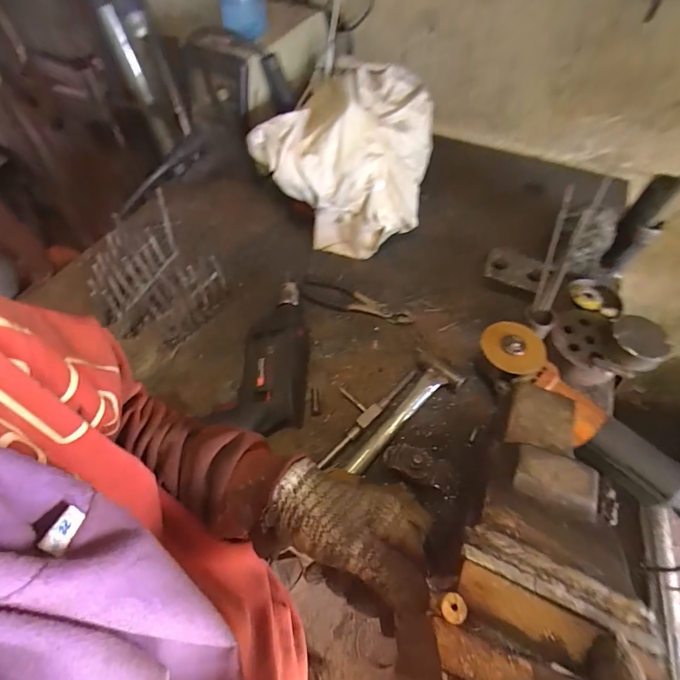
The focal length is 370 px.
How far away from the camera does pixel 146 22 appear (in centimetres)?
85.1

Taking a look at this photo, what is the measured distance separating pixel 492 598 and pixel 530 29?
2.938 ft

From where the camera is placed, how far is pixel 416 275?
0.66m

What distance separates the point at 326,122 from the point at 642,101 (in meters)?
0.60

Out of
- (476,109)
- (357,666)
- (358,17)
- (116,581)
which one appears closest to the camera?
(116,581)

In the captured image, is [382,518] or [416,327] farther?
[416,327]

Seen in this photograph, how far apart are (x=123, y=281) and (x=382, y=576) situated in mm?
494

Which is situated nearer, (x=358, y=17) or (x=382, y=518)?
(x=382, y=518)

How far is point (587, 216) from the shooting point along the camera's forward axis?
440 mm

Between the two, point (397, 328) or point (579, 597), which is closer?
point (579, 597)

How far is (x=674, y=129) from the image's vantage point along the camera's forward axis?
0.71 m

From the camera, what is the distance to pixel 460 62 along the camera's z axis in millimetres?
744

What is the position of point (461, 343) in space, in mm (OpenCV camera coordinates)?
(190, 6, 585)

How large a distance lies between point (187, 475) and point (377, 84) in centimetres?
65.3

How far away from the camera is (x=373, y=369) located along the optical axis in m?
0.57

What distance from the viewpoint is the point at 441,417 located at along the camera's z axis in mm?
524

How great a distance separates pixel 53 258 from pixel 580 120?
141.6 cm

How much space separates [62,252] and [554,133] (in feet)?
4.42

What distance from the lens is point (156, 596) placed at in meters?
0.18

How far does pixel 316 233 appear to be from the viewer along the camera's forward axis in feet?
2.16

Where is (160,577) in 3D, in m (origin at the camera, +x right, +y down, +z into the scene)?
(-0.091, 0.121, 0.190)

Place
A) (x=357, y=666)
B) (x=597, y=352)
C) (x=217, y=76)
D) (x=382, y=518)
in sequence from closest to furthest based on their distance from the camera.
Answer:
(x=382, y=518) → (x=597, y=352) → (x=217, y=76) → (x=357, y=666)

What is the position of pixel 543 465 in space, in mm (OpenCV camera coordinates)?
(171, 106, 314)
